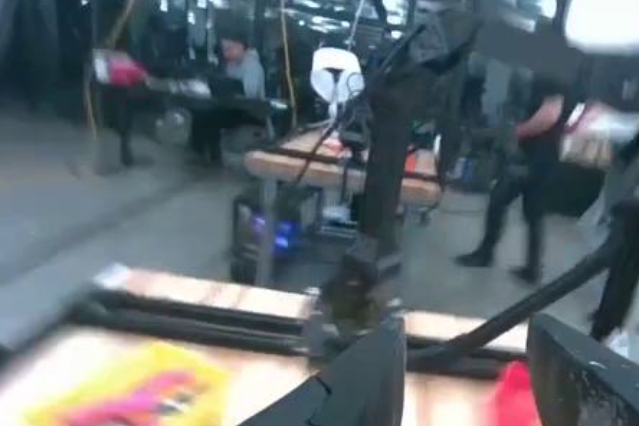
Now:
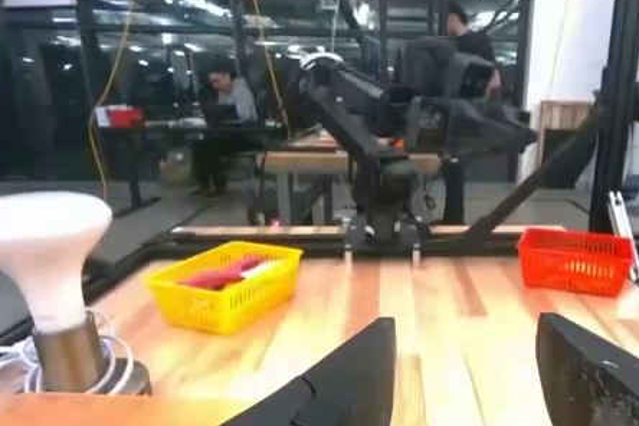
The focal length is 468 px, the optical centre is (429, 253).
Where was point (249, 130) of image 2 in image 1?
[253, 107]
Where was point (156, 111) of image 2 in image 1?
[162, 68]
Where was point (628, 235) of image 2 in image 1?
hidden
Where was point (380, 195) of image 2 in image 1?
[348, 299]
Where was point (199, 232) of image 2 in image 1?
[139, 290]
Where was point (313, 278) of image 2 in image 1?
[251, 391]
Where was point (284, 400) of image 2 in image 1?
on the gripper
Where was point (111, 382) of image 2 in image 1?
out of view
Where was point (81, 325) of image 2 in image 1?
out of view
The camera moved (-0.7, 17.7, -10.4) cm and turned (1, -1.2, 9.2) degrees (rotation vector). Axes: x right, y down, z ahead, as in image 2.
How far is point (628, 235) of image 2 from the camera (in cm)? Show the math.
In image 1: hidden, so can't triangulate
Depth ≈ 73.0 cm
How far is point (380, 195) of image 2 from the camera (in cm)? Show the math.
In image 1: (348, 299)
Lens distortion: small
Corrected for the turn = (348, 299) rotated by (-1, 1.2, -9.2) degrees = (367, 319)
Shift in y = 319 - 195 = 124 px
Pixels from centre = 319 - 253 = 66 px
Depth = (focal length × move down - pixels from centre × move ahead) / shift = (468 × 17.7 - 66 × (-10.4)) / 124 = (8283.6 - (-686.4)) / 124 = 8970 / 124 = 72.3 cm
